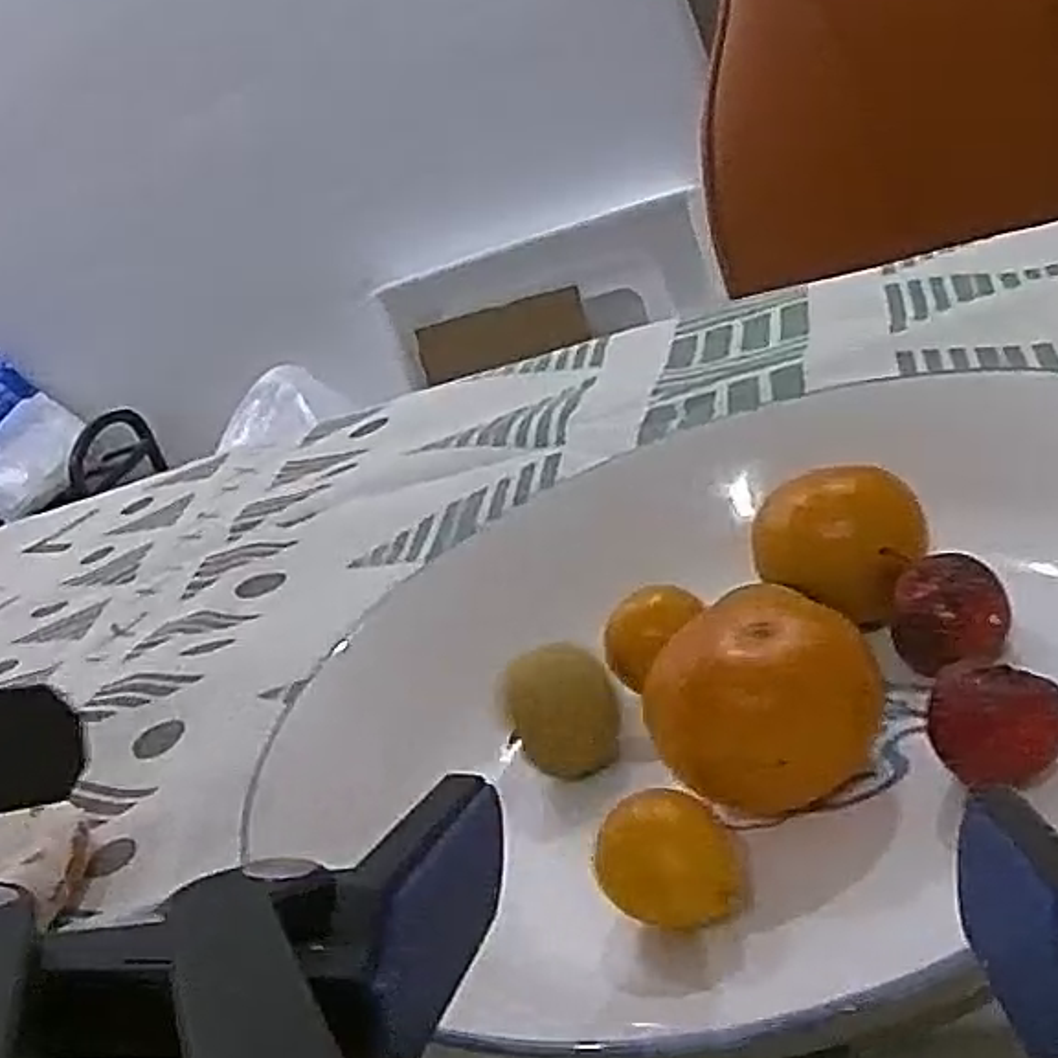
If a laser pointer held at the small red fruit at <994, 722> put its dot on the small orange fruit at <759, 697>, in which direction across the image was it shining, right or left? Left.
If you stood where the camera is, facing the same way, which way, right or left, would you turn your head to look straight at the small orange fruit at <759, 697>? Right.
